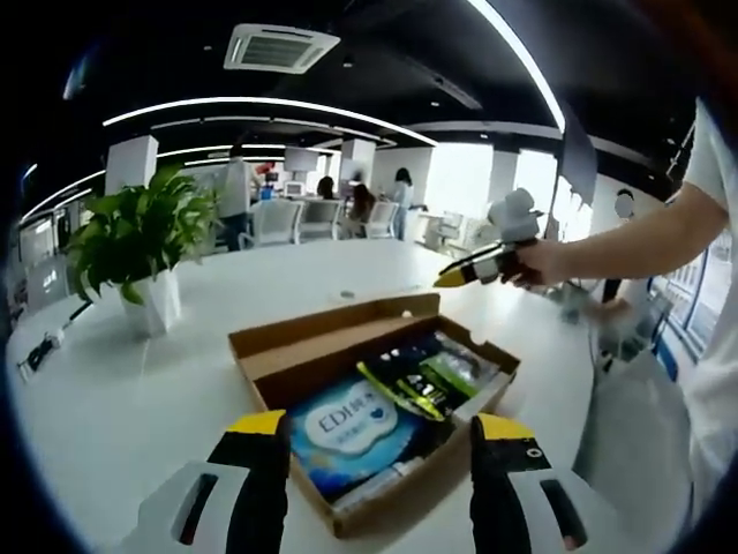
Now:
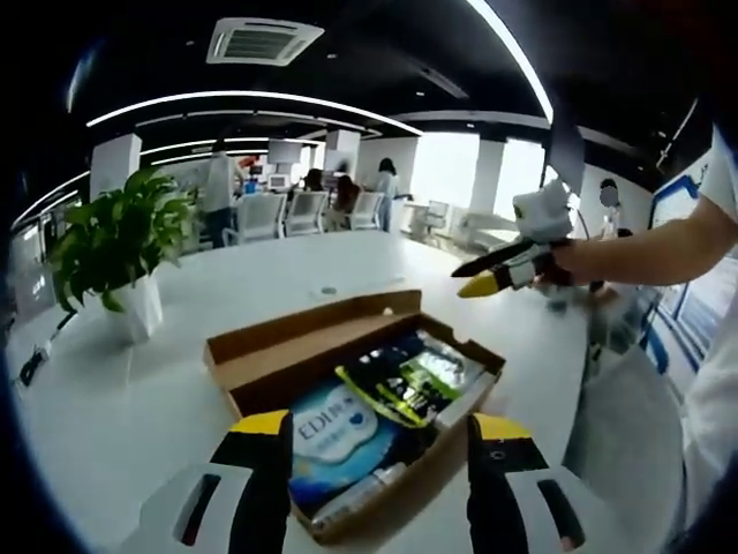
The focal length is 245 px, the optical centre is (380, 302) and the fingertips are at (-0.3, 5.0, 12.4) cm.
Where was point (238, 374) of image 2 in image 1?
[261, 366]
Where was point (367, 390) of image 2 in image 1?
[389, 384]
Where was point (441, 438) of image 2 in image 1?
[456, 433]
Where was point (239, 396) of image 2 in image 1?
[263, 386]
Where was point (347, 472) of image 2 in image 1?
[366, 465]
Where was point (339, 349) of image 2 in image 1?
[362, 345]
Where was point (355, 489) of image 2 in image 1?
[374, 482]
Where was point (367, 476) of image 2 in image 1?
[386, 468]
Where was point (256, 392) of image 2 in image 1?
[280, 383]
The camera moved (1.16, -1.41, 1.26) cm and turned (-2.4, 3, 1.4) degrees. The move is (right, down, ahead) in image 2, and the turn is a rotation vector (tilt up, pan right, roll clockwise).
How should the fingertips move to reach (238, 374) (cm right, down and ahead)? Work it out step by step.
Same point in image 1: (261, 366)
Lens distortion: too large to triangulate
Estimated depth ≈ 23.2 cm
Right of the camera ≈ -16.0 cm
Down from the camera ≈ 8.1 cm
From the fingertips = (right, down, depth) - fingertips = (-16.0, 8.1, 23.2) - (-0.3, 5.0, 12.4) = (-15.7, 3.1, 10.8) cm
Is that point where the fingertips would close? no
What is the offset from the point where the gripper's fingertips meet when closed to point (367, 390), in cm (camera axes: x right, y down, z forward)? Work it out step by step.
Same point in image 1: (389, 384)
Lens distortion: small
Corrected for the turn = (389, 384) rotated by (2.4, -3, -1.4) degrees = (378, 373)
Shift in y = 373 - 390 = -17 px
Pixels from centre = 373 - 302 = 71 px
Depth = (focal length × move down - pixels from centre × move ahead) / shift = (245 × (-1.41) - 71 × 1.26) / (-17) = (-345.45 - 89.46) / (-17) = -434.91 / (-17) = 25.6 cm
Right of the camera ≈ -1.4 cm
Down from the camera ≈ 9.6 cm
From the fingertips = (right, down, depth) - fingertips = (-1.4, 9.6, 25.6) - (-0.3, 5.0, 12.4) = (-1.1, 4.6, 13.2) cm
Is that point where the fingertips would close? no
